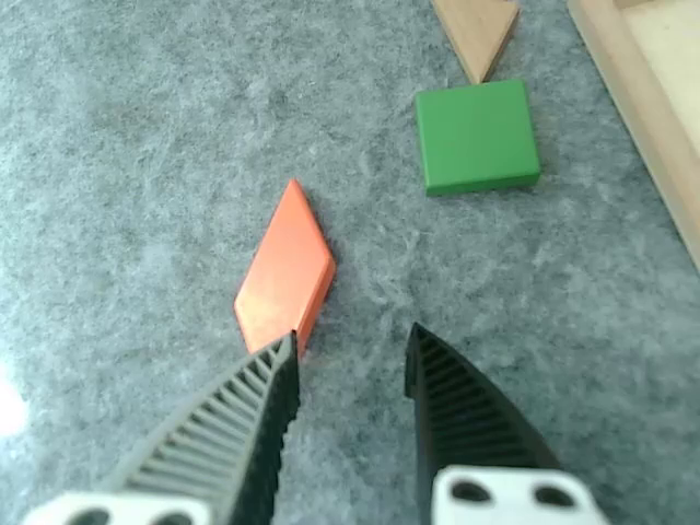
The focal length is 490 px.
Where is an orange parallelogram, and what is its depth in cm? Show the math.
Position in the image: (287, 275)
Endpoints: (253, 259), (328, 289)
Apparent size = √((328 - 253)² + (289 - 259)²) = 81 px
True size ≈ 2.5 cm
Distance = focal length × true size / apparent size = 490 × 2.5 / 81 = 15.1 cm
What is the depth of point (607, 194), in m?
0.144
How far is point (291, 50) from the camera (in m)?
0.174
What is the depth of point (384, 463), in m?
0.134
